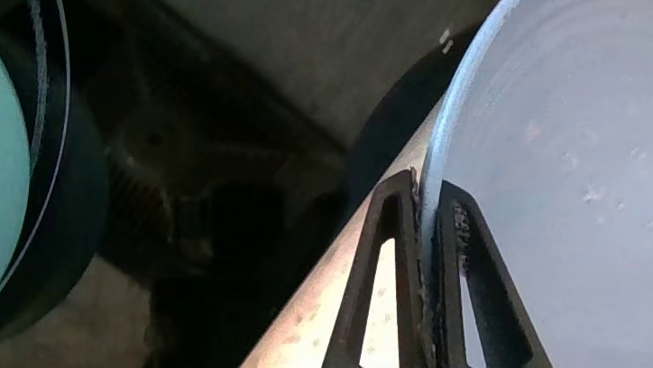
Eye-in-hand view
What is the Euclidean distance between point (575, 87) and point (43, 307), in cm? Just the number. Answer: 16.2
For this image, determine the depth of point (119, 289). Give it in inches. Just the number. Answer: 6.4
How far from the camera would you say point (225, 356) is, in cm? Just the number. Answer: 16.5
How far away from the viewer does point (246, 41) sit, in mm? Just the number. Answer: 173
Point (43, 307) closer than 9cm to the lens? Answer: no
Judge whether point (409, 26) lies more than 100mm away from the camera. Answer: yes
